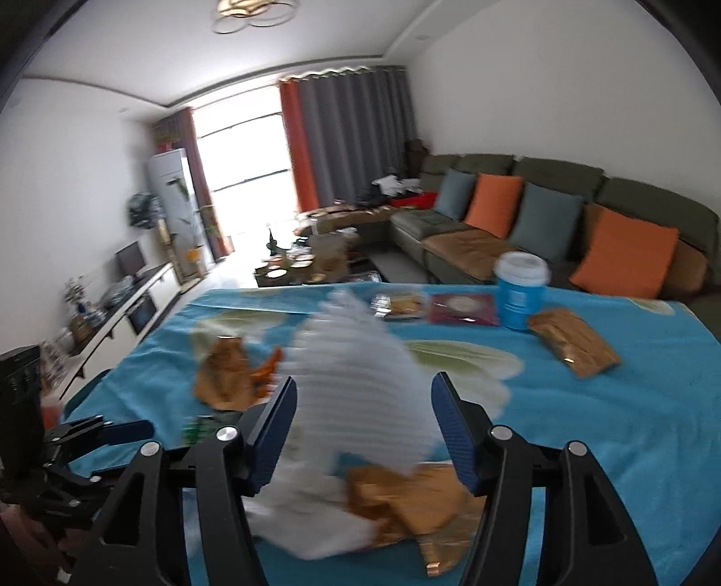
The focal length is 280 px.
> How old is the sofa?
The photo doesn't show how old the sofa is, so I can't tell.
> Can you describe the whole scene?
This is a living room seen over a surface covered with a blue cloth, with packets and wrapping material scattered on it. Black gripper jaws reach in from the bottom of the view. Behind are a long sofa, curtains and a bright window.
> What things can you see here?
I can see a blue cloth, several packets, white wrapping material, a blue tub with a white lid, a sofa with cushions, curtains, a window, a ceiling light and black gripper jaws.
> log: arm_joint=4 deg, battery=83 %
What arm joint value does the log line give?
The log line gives an arm joint value of 4 deg.
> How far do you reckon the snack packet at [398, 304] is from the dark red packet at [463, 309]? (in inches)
3.1 inches
